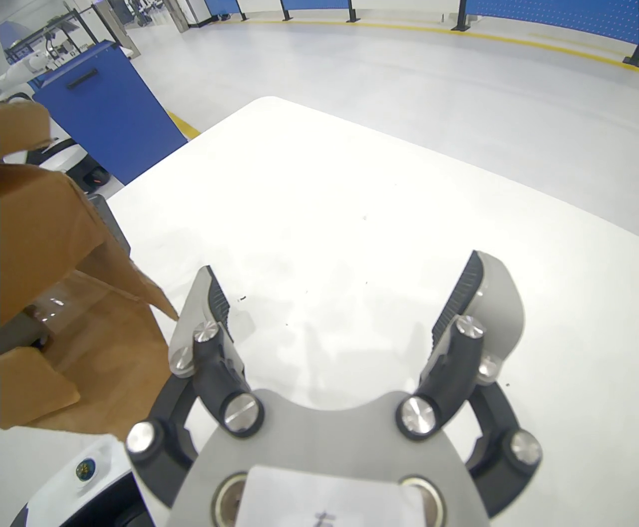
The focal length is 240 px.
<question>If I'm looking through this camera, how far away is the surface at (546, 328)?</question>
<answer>Looks like 24.3 centimeters.</answer>
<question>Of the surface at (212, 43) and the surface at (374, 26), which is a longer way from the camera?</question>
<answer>the surface at (212, 43)</answer>
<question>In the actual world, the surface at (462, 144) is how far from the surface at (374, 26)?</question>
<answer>Roughly 244.6 centimeters.</answer>
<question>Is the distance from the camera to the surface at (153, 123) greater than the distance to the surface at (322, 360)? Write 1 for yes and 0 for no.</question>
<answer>1</answer>
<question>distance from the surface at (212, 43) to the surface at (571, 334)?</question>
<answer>That's roughly 517.8 centimeters.</answer>
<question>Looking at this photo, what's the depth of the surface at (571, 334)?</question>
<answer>The depth is 23.6 centimeters.</answer>
